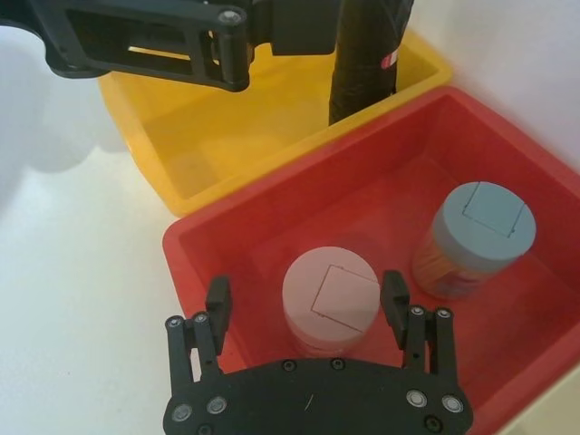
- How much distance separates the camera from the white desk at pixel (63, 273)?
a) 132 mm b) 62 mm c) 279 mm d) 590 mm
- c)
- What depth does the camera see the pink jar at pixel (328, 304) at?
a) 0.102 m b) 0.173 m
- b)
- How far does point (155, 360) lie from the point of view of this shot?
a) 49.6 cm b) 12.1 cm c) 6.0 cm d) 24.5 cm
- d)
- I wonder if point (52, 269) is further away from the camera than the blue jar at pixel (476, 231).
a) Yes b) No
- a)
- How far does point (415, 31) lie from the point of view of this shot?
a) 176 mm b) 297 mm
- b)
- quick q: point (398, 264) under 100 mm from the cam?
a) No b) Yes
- a)
